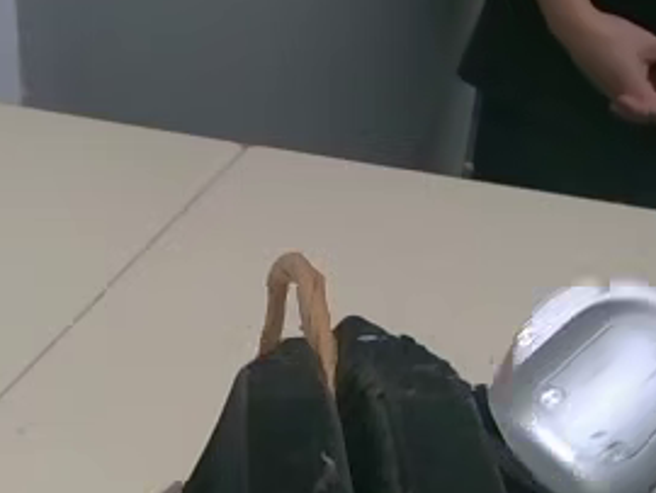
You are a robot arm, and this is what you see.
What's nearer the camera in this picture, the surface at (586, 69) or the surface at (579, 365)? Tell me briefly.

The surface at (579, 365) is closer.

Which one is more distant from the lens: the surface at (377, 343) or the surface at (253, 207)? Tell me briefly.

My answer is the surface at (253, 207).

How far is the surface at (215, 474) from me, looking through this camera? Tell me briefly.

Roughly 70 millimetres from the viewpoint.

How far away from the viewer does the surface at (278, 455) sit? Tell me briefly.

It's about 69 millimetres away.

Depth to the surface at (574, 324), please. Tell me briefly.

229 millimetres, roughly.

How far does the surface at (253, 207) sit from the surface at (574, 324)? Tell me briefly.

It comes to 405 millimetres.

